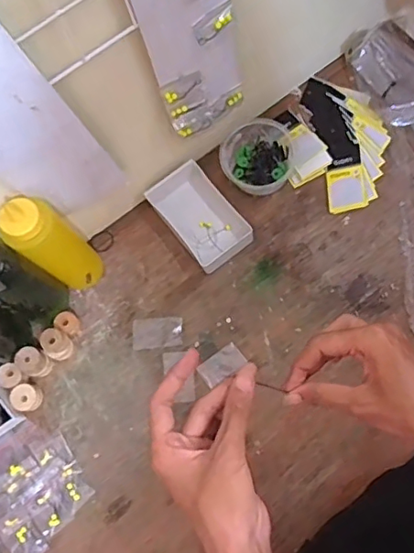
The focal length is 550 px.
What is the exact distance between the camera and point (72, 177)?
0.620 metres

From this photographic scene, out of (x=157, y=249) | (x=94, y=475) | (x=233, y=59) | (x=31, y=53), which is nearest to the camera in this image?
(x=31, y=53)

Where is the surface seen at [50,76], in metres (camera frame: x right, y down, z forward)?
(-0.135, -0.176, 0.511)

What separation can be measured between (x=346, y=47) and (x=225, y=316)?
42.6cm

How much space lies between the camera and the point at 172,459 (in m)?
0.398

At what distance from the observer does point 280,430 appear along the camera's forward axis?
0.681 m

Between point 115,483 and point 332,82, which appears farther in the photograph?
point 332,82

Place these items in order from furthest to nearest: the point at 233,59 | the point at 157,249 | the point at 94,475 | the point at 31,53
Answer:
the point at 157,249, the point at 94,475, the point at 233,59, the point at 31,53

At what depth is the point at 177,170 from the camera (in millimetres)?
765

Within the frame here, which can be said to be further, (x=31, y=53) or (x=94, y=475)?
(x=94, y=475)

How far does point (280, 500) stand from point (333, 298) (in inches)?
10.47

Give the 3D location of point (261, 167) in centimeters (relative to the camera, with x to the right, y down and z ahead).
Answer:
(7.7, -14.9, 75.1)

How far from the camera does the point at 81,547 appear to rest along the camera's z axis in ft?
2.218

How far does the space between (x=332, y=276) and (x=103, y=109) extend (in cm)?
34.7

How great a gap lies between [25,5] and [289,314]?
44.9 cm

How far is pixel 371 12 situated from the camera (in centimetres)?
76.7

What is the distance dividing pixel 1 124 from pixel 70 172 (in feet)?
0.361

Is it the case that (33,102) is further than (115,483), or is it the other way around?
(115,483)

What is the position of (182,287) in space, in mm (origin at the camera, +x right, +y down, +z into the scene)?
(-30, 16, 745)

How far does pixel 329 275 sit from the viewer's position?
0.724m

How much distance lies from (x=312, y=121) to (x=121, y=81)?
304 mm

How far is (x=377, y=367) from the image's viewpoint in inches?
14.84

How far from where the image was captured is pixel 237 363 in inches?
27.85
